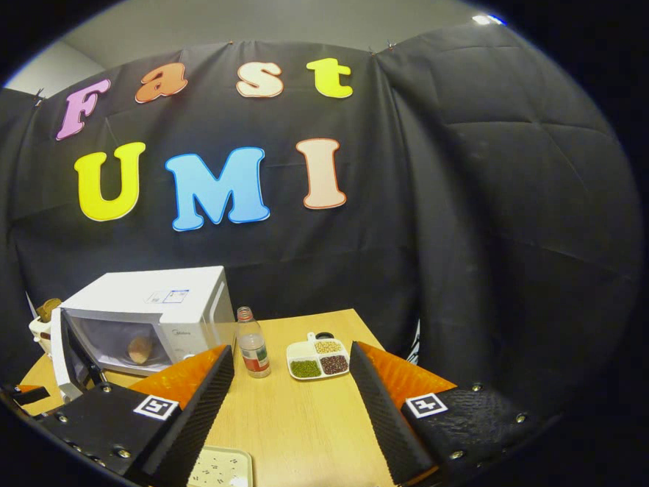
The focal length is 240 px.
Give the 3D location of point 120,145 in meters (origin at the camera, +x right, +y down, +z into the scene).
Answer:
(-0.732, -0.433, 0.545)

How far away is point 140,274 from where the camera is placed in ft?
1.62

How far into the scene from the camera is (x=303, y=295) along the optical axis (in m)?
0.85

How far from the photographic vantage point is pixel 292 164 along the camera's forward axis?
78.3 cm

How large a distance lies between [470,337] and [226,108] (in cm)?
124.7

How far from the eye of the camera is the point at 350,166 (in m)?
0.85

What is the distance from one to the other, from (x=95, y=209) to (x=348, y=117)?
1.06 meters

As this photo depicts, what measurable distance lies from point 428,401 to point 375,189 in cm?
88.9

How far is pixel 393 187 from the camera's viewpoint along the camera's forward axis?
2.936ft

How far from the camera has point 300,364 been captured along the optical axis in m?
0.50

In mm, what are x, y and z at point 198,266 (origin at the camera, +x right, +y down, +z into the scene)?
(-433, 90, 723)

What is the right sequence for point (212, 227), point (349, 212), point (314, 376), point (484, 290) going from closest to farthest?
point (314, 376), point (484, 290), point (212, 227), point (349, 212)

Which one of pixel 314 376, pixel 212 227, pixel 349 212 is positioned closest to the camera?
pixel 314 376

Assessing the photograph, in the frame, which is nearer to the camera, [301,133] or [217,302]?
[217,302]

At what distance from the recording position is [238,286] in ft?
2.54

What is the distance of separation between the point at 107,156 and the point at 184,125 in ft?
1.11

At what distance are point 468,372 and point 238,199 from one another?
3.523ft

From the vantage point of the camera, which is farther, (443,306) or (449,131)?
(443,306)

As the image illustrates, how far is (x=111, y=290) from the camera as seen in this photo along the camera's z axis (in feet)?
1.25

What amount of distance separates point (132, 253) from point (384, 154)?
1.05 meters

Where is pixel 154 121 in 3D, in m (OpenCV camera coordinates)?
(-0.597, -0.529, 0.582)

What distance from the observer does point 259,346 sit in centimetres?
44.0

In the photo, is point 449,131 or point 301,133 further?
point 301,133
